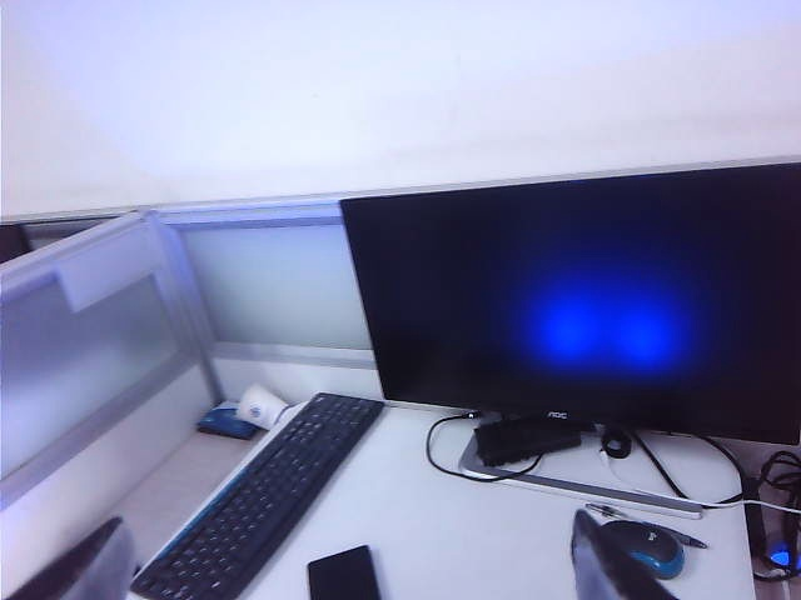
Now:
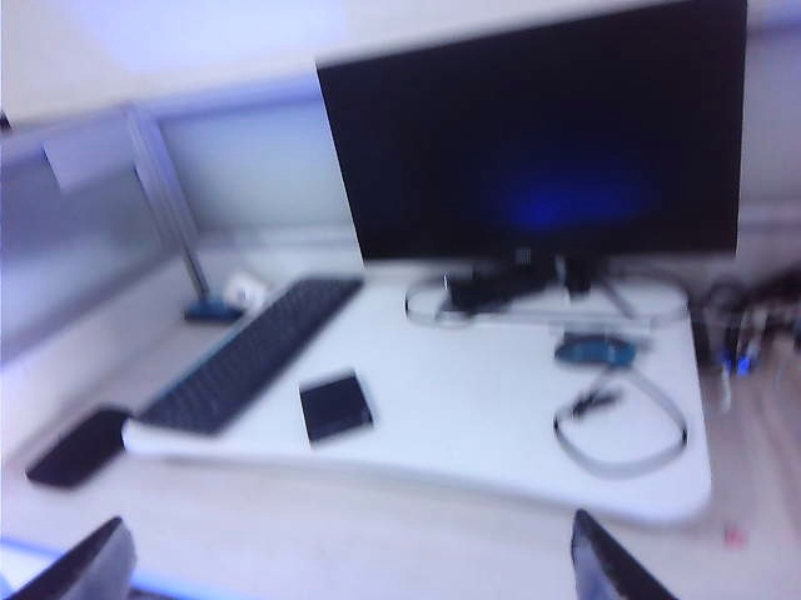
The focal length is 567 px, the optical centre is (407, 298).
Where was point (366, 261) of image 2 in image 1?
[385, 395]
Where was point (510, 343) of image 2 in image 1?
[541, 516]
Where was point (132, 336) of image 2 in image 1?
[140, 454]
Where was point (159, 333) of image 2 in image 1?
[170, 445]
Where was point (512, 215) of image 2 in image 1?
[546, 372]
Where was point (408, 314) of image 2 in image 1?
[429, 459]
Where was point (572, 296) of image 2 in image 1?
[611, 456]
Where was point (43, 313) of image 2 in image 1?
[48, 440]
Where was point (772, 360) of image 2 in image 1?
out of view
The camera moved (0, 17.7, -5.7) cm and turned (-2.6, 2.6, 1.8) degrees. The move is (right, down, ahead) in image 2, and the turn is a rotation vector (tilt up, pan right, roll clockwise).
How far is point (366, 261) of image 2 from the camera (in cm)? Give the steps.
Same point in image 1: (385, 395)
Lens distortion: small
Corrected for the turn = (385, 395) rotated by (2.6, -2.6, -1.8) degrees = (362, 370)
Parallax in y = 370 − 261 = 109 px
Pixels from centre = 370 − 298 = 72 px
Depth = (focal length × move down − pixels from centre × move ahead) ÷ parallax = (567 × 17.7 − 72 × (-5.7)) ÷ 109 = (10035.9 − (-410.4)) ÷ 109 = 10446.3 ÷ 109 = 95.8 cm
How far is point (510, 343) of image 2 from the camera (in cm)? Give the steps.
Same point in image 1: (541, 516)
Lens distortion: small
Corrected for the turn = (541, 516) rotated by (2.6, -2.6, -1.8) degrees = (518, 481)
Parallax in y = 481 − 343 = 138 px
Pixels from centre = 481 − 298 = 183 px
Depth = (focal length × move down − pixels from centre × move ahead) ÷ parallax = (567 × 17.7 − 183 × (-5.7)) ÷ 138 = (10035.9 − (-1043.1)) ÷ 138 = 11079 ÷ 138 = 80.3 cm
